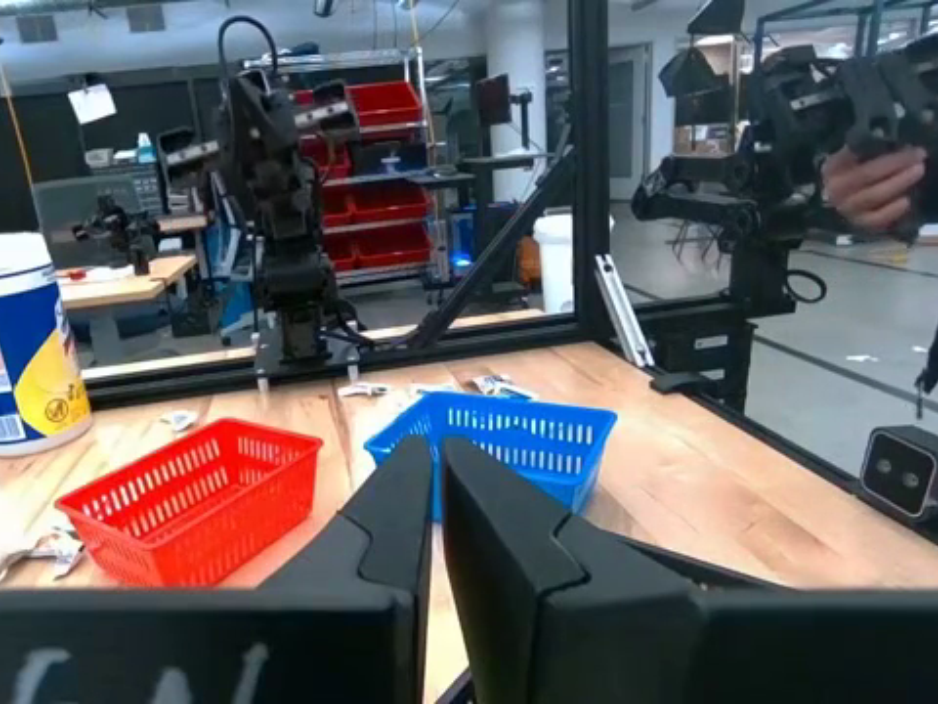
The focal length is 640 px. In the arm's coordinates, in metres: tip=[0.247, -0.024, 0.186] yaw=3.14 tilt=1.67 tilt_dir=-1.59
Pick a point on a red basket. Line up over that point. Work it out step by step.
Red basket: at (204, 476)
Going straight down, the gripper lands: below the image
Error right in the image ≈ -0.163 m
Error up in the image ≈ 0.359 m
Image right, in the arm's axes = (cos(yaw), sin(yaw)) = (cos(3.14), sin(3.14)) = (-1.000, 0.002)
Image up, in the arm's axes = (-sin(yaw), cos(yaw)) = (-0.002, -1.000)
Move = error right · image right + error up · image up = -0.163 · (-1.000, 0.002) + 0.359 · (-0.002, -1.000) = (0.162, -0.359) m
New position = tip + move = (0.247, -0.024) + (0.162, -0.359) = (0.409, -0.383) m
Distance to move = √(0.162² + (-0.359)²) = 0.394 m
Lined up before moving (within 0.02 m)? 0.394 ≥ 0.02, so no
